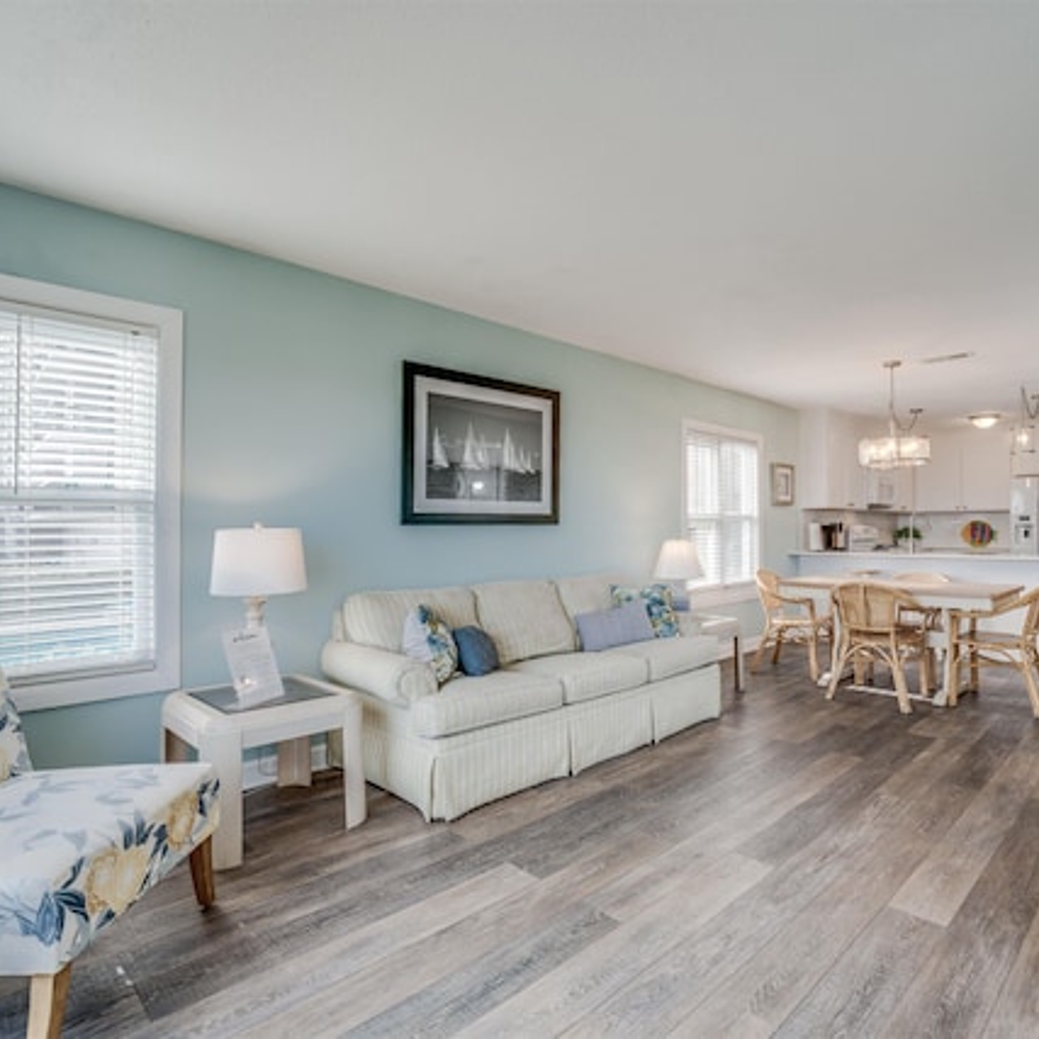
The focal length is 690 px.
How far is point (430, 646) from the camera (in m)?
3.236
